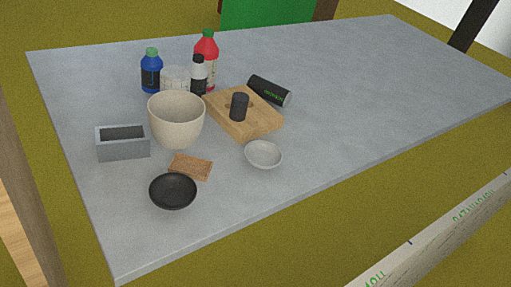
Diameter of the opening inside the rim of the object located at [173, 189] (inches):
4
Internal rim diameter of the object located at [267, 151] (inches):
3
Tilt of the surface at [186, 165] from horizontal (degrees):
0
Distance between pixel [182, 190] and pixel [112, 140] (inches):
7
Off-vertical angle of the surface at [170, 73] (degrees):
89
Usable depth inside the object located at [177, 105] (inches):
3
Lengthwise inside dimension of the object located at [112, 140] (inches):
3
